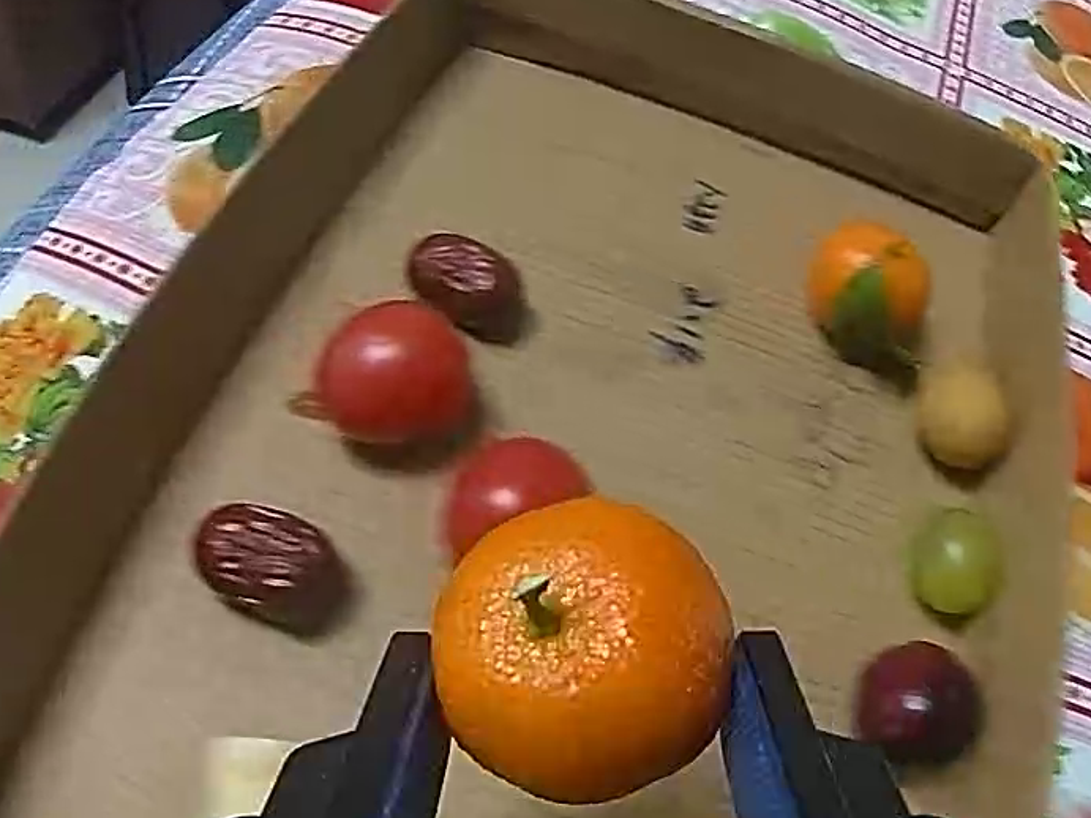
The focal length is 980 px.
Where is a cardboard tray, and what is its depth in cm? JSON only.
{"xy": [660, 160], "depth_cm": 29.6}
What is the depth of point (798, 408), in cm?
25.0
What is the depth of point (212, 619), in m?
0.196
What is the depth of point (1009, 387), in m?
0.252
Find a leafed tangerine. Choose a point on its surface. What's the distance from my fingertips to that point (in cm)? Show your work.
Where the fingertips would meet: at (580, 663), depth ≈ 13.1 cm
Leafed tangerine: at (581, 638), depth ≈ 10.3 cm
Forward = object depth - fingertip depth = 10.3 - 13.1 = -2.8 cm
Right of the fingertips ≈ 0.0 cm
Down from the fingertips ≈ -1.0 cm
Total distance = sqrt(forward^2 + right^2 + down^2) = sqrt((-2.8)^2 + 0.0^2 + (-1.0)^2) = 3.0 cm
